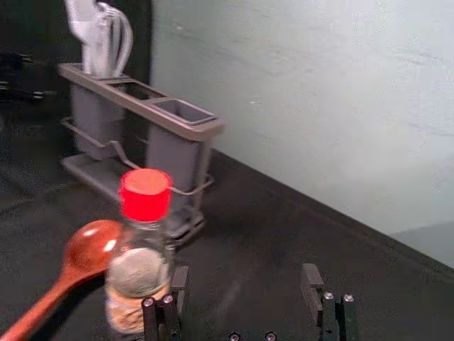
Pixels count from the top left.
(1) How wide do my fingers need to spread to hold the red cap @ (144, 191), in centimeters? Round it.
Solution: 3 centimetres.
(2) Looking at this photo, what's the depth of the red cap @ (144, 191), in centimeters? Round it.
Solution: 16 centimetres.
